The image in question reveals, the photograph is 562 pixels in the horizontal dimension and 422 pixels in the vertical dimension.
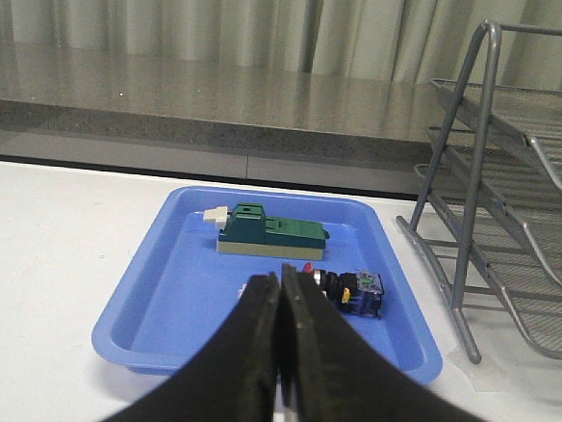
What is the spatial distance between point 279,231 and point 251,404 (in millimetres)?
459

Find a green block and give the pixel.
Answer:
[269, 233]

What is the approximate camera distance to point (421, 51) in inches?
48.97

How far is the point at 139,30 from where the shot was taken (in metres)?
1.237

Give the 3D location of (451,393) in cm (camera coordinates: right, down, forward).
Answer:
(13.4, 14.3, 37.8)

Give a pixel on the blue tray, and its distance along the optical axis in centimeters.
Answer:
(164, 295), 44.6 centimeters

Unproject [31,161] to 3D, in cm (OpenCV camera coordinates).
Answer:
(-38.3, -7.6, 72.6)

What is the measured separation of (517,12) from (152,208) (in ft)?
3.512

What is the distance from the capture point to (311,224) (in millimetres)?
550

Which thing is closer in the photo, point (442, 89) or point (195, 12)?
point (442, 89)

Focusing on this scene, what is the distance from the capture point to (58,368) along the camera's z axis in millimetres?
357

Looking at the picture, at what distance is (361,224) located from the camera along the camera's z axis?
59.8 centimetres

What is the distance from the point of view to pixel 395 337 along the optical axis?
416 mm

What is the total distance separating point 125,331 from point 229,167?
0.388 m

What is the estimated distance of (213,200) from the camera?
61.6 centimetres

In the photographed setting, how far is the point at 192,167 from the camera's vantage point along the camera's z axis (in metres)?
0.727

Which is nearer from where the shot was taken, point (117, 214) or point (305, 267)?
point (305, 267)

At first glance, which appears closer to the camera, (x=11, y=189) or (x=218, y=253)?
(x=218, y=253)

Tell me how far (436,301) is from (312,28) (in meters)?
0.948
